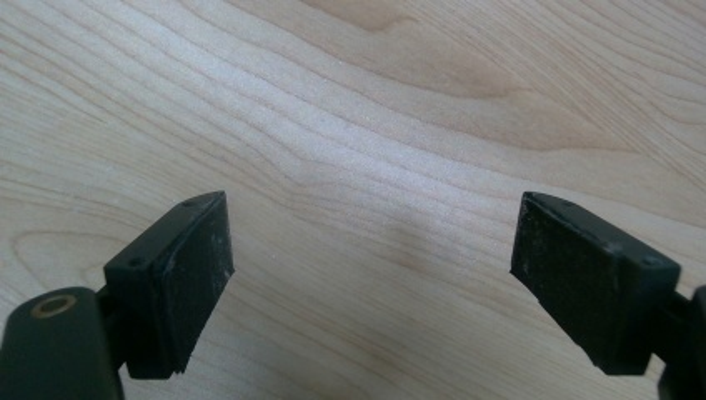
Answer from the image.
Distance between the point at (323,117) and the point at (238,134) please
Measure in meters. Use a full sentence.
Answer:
Between the point at (323,117) and the point at (238,134), the distance is 0.029 m.
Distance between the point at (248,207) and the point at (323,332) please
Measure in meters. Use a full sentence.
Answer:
Between the point at (248,207) and the point at (323,332), the distance is 0.049 m.
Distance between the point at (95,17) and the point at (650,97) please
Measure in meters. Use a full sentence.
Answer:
Between the point at (95,17) and the point at (650,97), the distance is 0.205 m.
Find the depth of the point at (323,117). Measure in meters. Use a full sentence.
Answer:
The range from the camera to the point at (323,117) is 0.125 m.
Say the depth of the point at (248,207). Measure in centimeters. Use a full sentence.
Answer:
The camera sees the point at (248,207) at a depth of 12.0 cm.
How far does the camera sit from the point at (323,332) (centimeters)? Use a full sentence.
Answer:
The point at (323,332) is at a depth of 12.4 cm.
